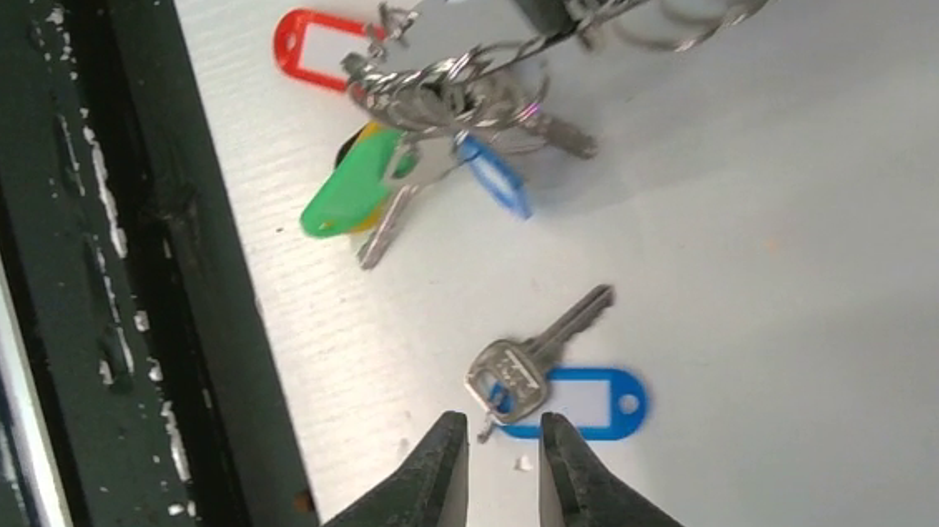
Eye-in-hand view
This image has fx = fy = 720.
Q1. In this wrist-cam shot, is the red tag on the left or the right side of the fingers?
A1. left

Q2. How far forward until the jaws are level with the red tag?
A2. 5.8 in

